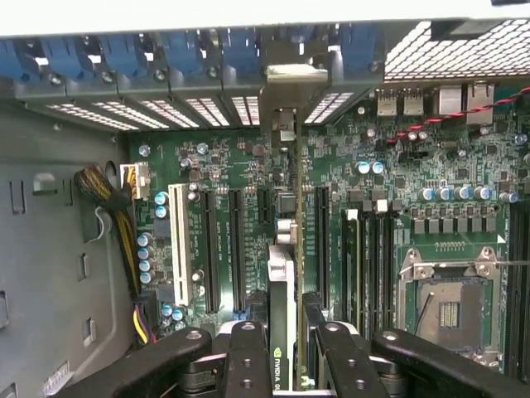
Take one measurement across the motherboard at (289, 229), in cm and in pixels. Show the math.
Actual size ~ 28.2 cm
Opposite edges: (137, 224), (521, 238)
Apparent size = sqrt((521 - 137)**2 + (238 - 224)**2) = 384 px
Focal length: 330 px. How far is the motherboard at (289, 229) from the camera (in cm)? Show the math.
Distance from the camera = focal length * actual size / apparent size = 330 * 28.2 / 384 = 24.2 cm
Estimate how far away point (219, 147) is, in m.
0.236
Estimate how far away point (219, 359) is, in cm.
9.7
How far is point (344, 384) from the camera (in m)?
0.076
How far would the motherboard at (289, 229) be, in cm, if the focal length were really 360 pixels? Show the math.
Distance from the camera = focal length * actual size / apparent size = 360 * 28.2 / 384 = 26.4 cm
